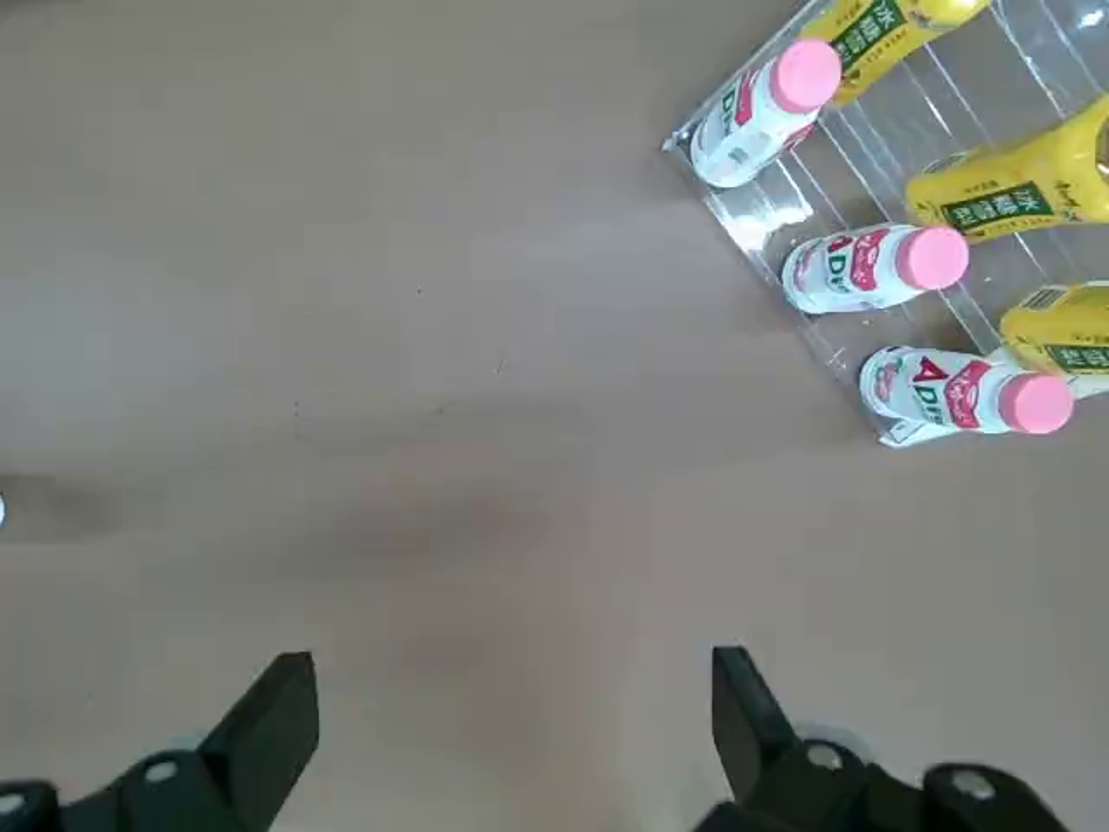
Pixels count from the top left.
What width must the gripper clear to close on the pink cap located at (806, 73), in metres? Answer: 0.041 metres
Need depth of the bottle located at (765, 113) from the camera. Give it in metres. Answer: 0.431 metres
